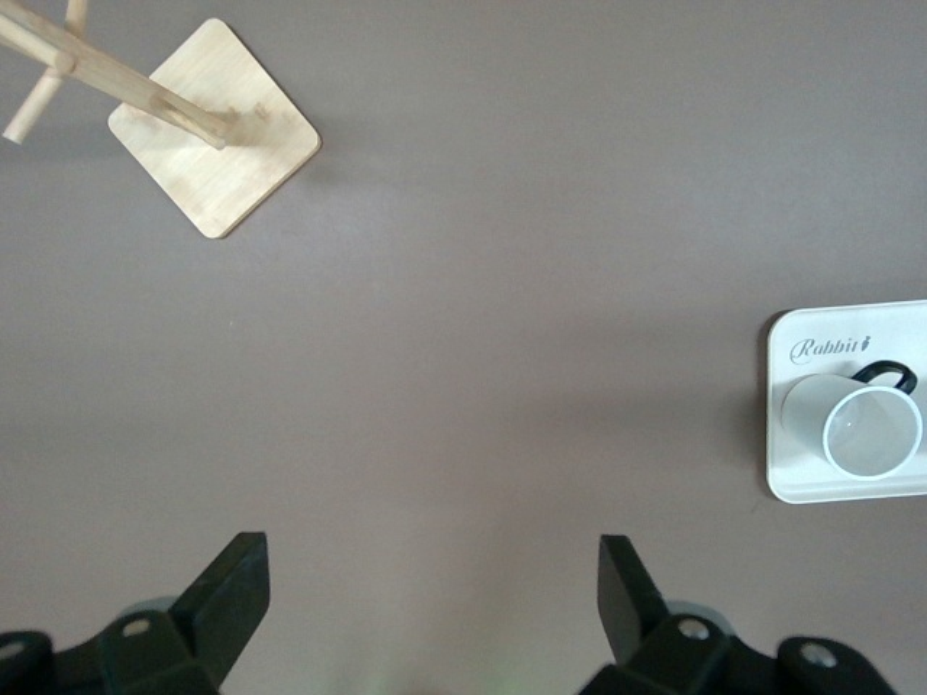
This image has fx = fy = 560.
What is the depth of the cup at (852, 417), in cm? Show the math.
Real span ≈ 10.2 cm
Opposite edges: (844, 377), (865, 479)
Span in pixels = √((865 − 844)² + (479 − 377)²) = 104 px
Distance = focal length × real span ÷ span in pixels = 560 × 10.2 ÷ 104 = 54.9 cm
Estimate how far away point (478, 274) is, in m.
0.60
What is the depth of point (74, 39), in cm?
35.1
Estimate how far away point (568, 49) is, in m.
0.57
